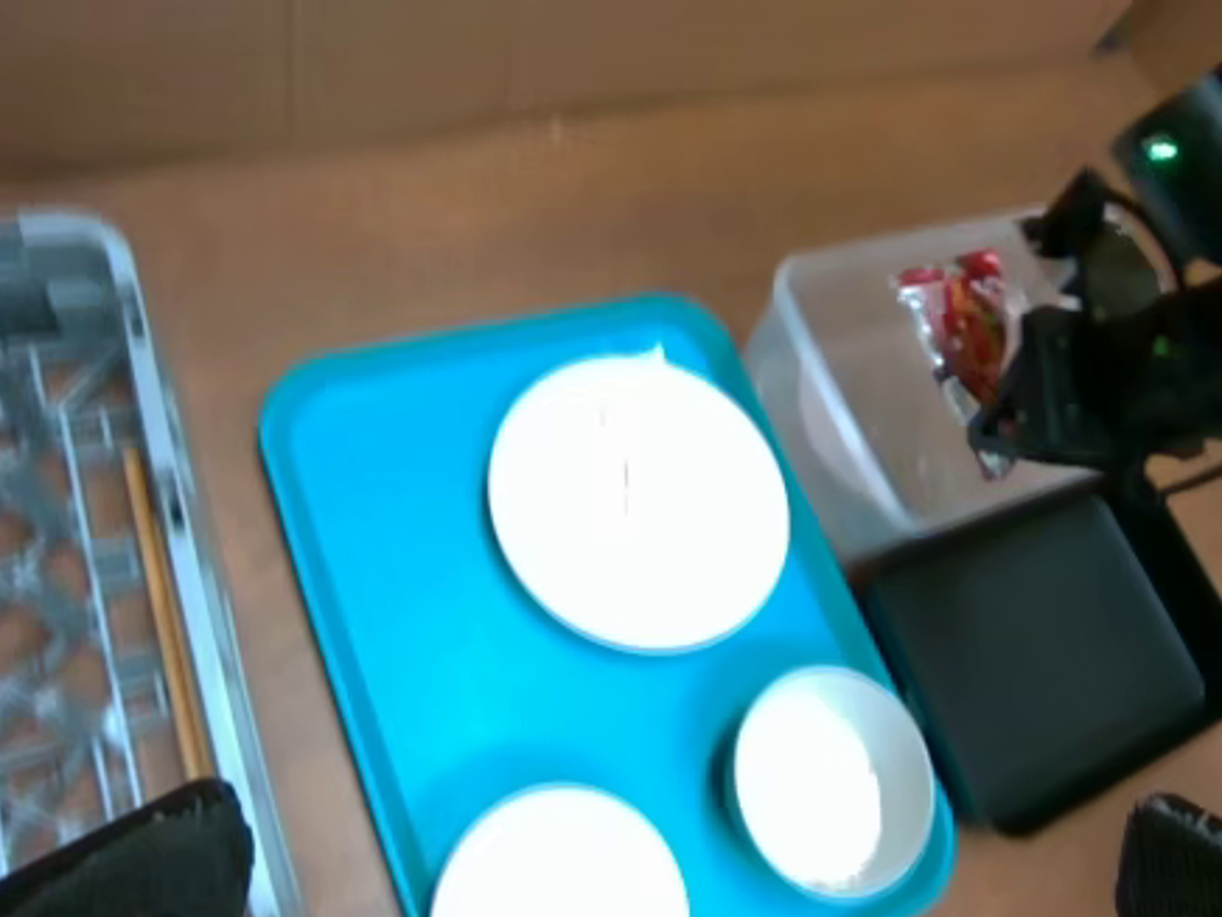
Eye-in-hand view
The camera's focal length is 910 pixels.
1. Would a 4.7 in slot accommodate the round plate located at (637, 478) widthwise? Return a boolean.
False
2. how far away is the round plate located at (637, 478) from the camera in this shot
About 22.1 in
